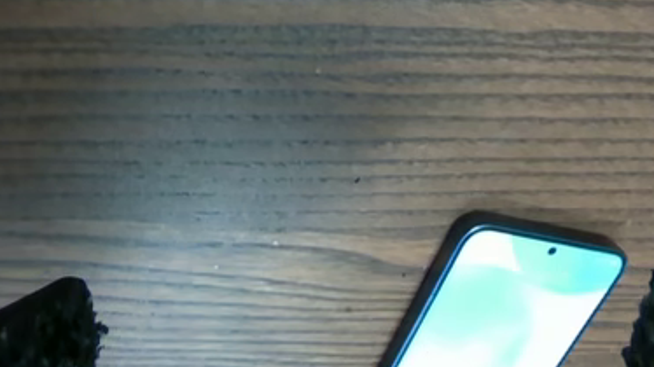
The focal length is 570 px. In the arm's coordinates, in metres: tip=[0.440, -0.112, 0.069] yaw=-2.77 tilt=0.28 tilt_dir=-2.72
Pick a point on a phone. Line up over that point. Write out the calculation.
Phone: pixel (502, 318)
Going straight down, the gripper lands at: (297, 119)
Gap right in the image ≈ 0.072 m
Gap up in the image ≈ -0.089 m
Image right, in the arm's axes = (cos(yaw), sin(yaw)) = (cos(-2.77), sin(-2.77)) = (-0.932, -0.363)
Image up, in the arm's axes = (-sin(yaw), cos(yaw)) = (0.363, -0.932)
Move = gap right · image right + gap up · image up = 0.072 · (-0.932, -0.363) + (-0.089) · (0.363, -0.932) = (-0.099, 0.057) m
Goal = tip + move = (0.440, -0.112) + (-0.099, 0.057) = (0.341, -0.055) m
Length of the move = √((-0.099)² + 0.057²) = 0.114 m
Lined up already (within 0.02 m)? 0.114 ≥ 0.02, so no
